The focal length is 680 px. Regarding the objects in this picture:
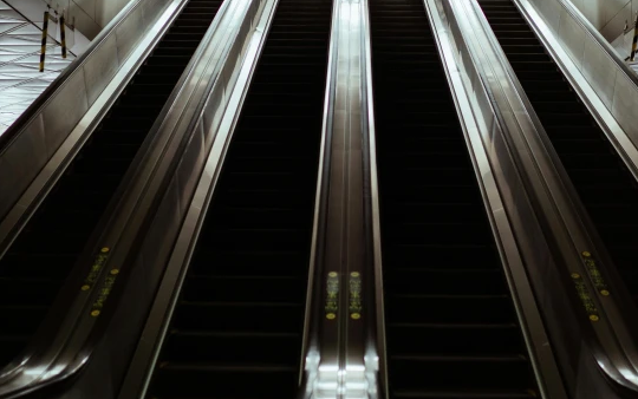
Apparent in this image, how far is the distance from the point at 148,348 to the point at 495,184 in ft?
9.54

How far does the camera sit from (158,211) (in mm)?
4364

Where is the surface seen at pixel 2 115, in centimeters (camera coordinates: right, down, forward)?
(-563, -151, 1219)

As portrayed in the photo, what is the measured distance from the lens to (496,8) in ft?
31.7

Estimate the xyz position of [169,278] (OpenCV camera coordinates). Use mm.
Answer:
(-935, 491, 4291)

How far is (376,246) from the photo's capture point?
14.2 ft

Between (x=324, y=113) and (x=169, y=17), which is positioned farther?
(x=169, y=17)

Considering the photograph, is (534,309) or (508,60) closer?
(534,309)

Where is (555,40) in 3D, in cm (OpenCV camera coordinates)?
(286, -192, 808)

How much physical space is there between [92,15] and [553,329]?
23.5 feet

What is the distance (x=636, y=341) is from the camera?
3280 millimetres

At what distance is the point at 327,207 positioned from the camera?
438 centimetres

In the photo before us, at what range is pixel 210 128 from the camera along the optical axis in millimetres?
6142

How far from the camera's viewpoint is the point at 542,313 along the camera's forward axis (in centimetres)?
392

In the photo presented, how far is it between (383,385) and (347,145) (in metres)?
2.42

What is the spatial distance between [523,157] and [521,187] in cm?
41

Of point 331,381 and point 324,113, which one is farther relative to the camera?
point 324,113

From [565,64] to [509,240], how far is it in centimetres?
368

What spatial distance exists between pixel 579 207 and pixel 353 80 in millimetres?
3060

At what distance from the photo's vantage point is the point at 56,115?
5.95 m

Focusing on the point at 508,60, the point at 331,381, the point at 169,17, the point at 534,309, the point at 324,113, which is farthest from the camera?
the point at 169,17

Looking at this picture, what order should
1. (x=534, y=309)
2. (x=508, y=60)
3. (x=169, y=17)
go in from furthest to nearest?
1. (x=169, y=17)
2. (x=508, y=60)
3. (x=534, y=309)

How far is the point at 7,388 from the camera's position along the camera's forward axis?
9.29 ft
